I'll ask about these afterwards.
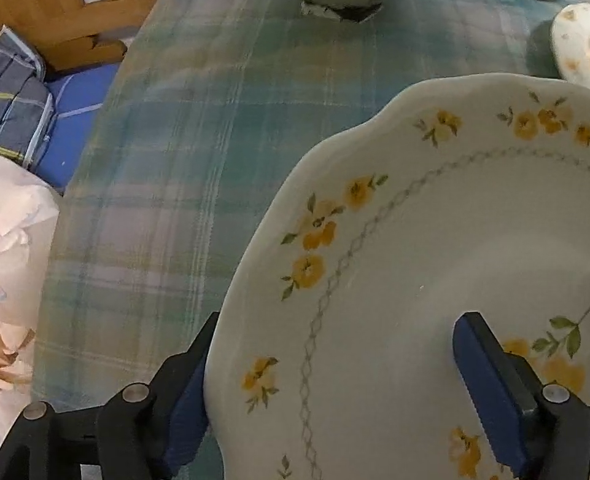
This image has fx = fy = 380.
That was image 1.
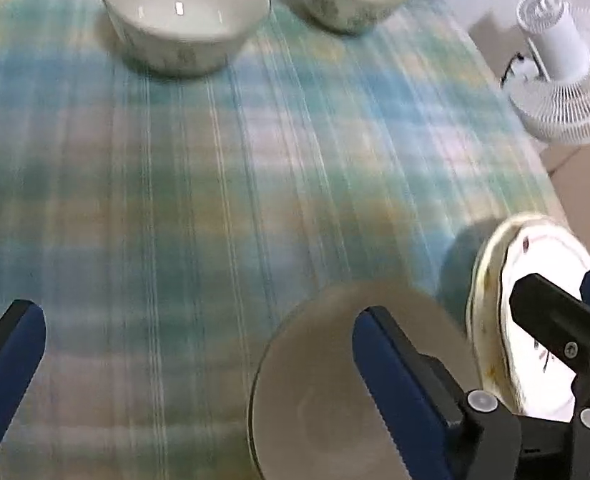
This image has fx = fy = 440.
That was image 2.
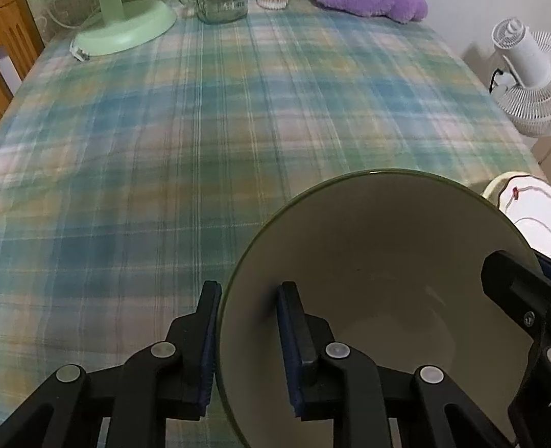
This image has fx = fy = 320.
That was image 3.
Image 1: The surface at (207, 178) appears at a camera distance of 6.9in.
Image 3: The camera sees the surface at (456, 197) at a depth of 4.6in.
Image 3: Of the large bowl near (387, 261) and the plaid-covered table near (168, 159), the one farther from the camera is the plaid-covered table.
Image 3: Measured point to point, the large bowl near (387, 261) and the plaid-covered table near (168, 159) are 7.9in apart.
